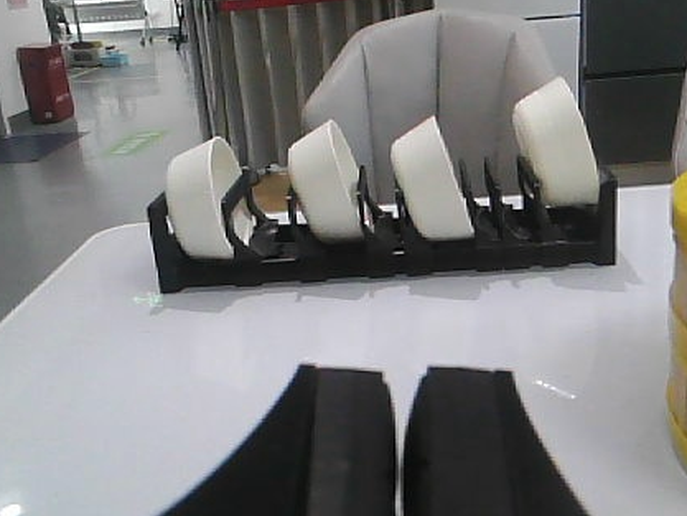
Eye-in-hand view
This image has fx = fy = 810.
The camera is separated from point 531,167 by 719 mm.
Along the optical axis, point 534,154 lies beyond point 593,376 by 173 mm.
The nearer to the camera, of point 45,353 and point 213,159, is point 45,353.
Comparing point 264,409 and point 439,322, the smaller distance from the camera belongs to point 264,409.
